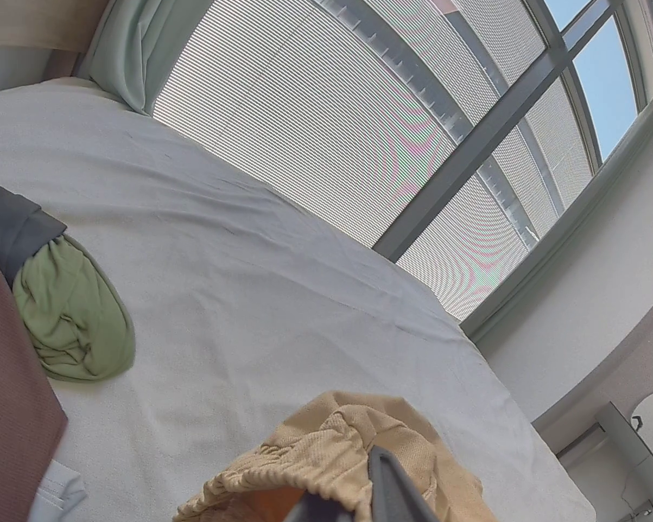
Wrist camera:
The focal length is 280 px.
> checking depth order, the spot at pixel <508, 217> or the spot at pixel <492, 97> nearer the camera?
Measured from the camera, the closer of the spot at pixel <508, 217> and the spot at pixel <492, 97> is the spot at pixel <492, 97>.
> Do you think the spot at pixel <330, 57> or the spot at pixel <523, 271> is closer to the camera?
Of the spot at pixel <330, 57> and the spot at pixel <523, 271>, the one in front from the camera's view is the spot at pixel <330, 57>.
> Of the two, the spot at pixel <596, 197> and the spot at pixel <505, 460>, which one is farther back?
Depth comparison of the spot at pixel <596, 197> and the spot at pixel <505, 460>: the farther is the spot at pixel <596, 197>.
> Estimate the real-world distance between the spot at pixel <505, 460> and the spot at pixel <492, 97>. (in feet)
Taking depth into account, the spot at pixel <505, 460> and the spot at pixel <492, 97> are 5.5ft apart.
> Taking 7ft as the threshold, is the spot at pixel <320, 241> beyond it from the camera? (Y/N)
N
> How far does the spot at pixel <508, 217> sit from the spot at pixel <330, 57> (feet)?
From the spot at pixel <330, 57> to the spot at pixel <508, 217> it is 4.6ft.
> distance the spot at pixel <596, 197> and the spot at pixel <320, 241>
(in feet)
Between the spot at pixel <596, 197> and the spot at pixel <320, 241>, the distance is 6.9ft.
